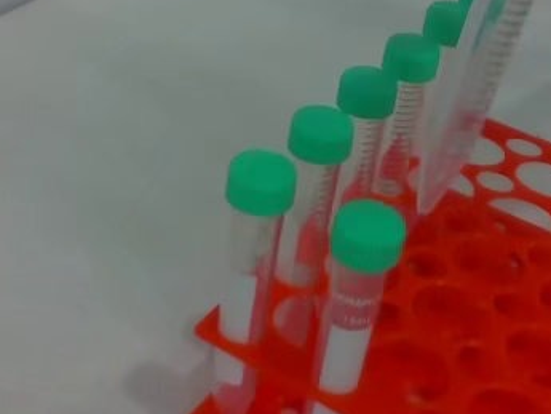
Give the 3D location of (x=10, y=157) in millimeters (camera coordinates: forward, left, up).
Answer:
(475, 129, 24)

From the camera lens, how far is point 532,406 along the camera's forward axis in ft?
1.043

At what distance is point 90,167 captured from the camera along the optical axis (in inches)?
18.81

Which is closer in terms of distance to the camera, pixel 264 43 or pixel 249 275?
pixel 249 275

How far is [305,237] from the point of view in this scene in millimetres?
337

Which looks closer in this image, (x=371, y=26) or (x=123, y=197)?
(x=123, y=197)

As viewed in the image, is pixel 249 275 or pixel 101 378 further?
pixel 101 378

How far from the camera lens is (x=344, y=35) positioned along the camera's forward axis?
0.631 meters

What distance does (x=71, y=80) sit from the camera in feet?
1.770

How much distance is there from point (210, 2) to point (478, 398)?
397 millimetres

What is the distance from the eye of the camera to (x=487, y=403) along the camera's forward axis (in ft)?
1.054

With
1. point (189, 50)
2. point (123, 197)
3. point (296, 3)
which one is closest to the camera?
point (123, 197)

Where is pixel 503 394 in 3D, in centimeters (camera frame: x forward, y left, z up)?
(32.1, -7.5, -6.2)

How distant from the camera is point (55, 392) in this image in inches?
14.16

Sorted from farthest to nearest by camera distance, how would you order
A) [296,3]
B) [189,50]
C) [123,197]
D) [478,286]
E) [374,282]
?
[296,3] → [189,50] → [123,197] → [478,286] → [374,282]

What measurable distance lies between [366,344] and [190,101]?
27.2 cm

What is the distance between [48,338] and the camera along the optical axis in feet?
1.253

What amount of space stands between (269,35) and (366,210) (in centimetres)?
35.5

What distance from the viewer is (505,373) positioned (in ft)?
1.069

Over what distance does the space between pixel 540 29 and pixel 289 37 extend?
185mm

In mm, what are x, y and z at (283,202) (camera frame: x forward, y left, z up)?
(289, -2, 1)

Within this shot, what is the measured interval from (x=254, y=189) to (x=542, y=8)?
0.488 m

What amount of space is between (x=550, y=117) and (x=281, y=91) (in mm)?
160
